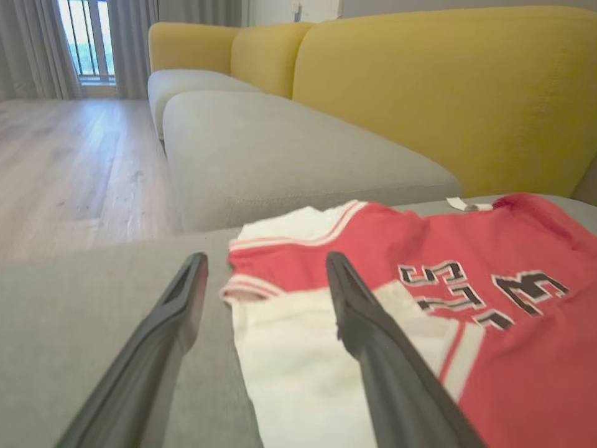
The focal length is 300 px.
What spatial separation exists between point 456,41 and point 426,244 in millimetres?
658

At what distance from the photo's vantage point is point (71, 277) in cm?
21.6

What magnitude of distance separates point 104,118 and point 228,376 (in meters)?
2.569

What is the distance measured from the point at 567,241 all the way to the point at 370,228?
0.224m

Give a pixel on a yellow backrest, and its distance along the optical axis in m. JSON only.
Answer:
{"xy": [458, 80], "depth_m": 0.723}

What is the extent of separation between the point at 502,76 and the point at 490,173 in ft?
0.629

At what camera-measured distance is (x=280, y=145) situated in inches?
24.77

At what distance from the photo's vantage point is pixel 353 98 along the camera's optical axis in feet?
3.505

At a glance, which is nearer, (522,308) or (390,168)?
(522,308)

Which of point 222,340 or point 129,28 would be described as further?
point 129,28

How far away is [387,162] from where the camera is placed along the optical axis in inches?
25.28

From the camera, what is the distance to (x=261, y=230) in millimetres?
310

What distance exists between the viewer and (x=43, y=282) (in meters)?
0.209

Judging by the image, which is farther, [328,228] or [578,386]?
[328,228]

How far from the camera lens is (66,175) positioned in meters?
1.224

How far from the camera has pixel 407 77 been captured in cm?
85.4

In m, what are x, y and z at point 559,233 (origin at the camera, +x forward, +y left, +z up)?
(0.346, -0.280, -0.010)

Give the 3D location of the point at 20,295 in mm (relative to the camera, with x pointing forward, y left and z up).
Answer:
(193, 201, -51)
